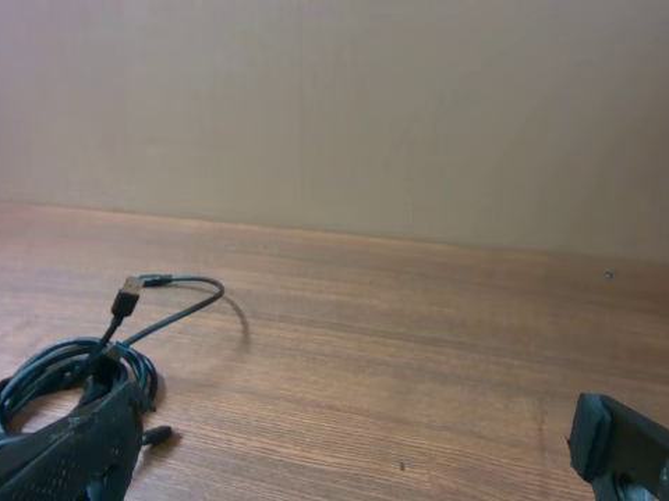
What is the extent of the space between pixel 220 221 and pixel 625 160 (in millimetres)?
558

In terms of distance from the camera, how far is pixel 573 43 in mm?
489

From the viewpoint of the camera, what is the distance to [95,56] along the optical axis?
0.648m

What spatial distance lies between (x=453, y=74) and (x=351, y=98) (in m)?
0.130

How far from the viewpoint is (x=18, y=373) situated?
0.356 m

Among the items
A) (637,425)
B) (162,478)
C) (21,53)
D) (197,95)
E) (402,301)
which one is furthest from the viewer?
(21,53)

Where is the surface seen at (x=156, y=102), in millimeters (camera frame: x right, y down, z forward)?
(-250, -210, 653)

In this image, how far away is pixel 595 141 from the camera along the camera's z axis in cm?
52.4

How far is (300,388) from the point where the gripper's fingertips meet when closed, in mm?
288

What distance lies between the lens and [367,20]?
1.764ft

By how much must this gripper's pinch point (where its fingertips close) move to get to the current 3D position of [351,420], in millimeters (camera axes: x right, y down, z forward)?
(7, 93, 242)

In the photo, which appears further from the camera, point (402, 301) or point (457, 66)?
point (457, 66)

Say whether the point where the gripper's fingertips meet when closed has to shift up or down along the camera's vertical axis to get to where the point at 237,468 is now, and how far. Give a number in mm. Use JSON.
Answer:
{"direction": "down", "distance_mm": 110}

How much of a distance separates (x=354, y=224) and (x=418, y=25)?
0.270 meters

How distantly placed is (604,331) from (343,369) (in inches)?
10.34

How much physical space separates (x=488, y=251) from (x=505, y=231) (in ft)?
0.115

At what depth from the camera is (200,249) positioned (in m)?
0.609

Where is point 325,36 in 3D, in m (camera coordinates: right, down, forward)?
(-0.010, -0.264, 0.558)

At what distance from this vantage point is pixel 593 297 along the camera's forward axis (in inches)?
19.21

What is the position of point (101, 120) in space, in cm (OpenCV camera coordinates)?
(-34.4, -19.3, 68.8)

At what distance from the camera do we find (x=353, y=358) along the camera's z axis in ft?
1.321

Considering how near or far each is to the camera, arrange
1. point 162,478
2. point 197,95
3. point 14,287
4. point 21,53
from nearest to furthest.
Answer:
point 162,478 < point 14,287 < point 197,95 < point 21,53

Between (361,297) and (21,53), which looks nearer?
(361,297)

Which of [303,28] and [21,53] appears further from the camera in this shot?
[21,53]

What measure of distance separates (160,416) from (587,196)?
1.746ft

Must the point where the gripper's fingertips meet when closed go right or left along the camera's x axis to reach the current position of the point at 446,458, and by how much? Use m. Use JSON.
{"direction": "right", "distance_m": 0.071}

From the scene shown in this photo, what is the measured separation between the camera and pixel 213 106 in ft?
2.080
